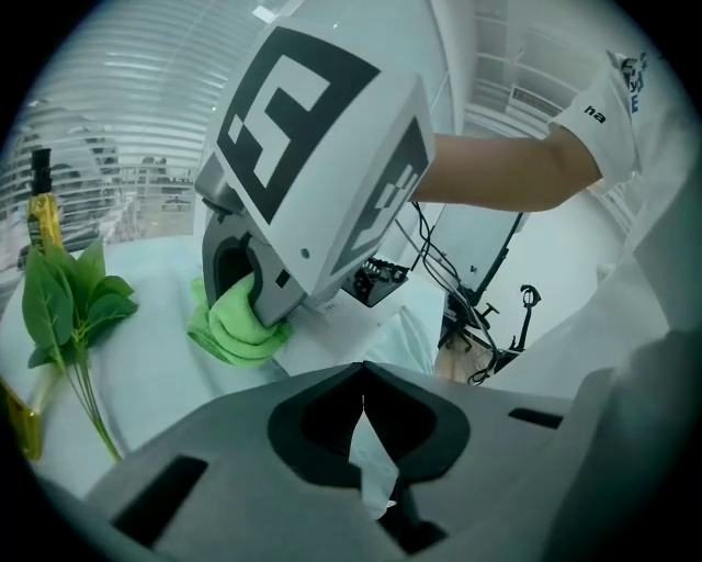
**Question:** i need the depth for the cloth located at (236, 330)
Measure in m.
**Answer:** 0.109m

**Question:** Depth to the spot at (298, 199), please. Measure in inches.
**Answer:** 1.8in

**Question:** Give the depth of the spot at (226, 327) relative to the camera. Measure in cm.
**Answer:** 10.8cm

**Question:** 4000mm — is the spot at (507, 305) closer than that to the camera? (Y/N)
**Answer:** Y

